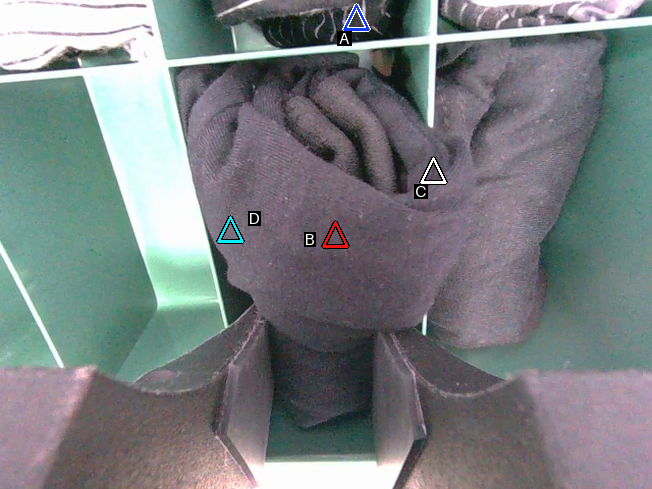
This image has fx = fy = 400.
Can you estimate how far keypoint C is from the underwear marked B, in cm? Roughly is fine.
3 cm
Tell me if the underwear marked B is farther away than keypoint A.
Nope
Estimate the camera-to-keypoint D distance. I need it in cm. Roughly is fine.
9 cm
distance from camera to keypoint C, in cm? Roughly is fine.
9 cm
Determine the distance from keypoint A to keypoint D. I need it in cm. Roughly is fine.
7 cm
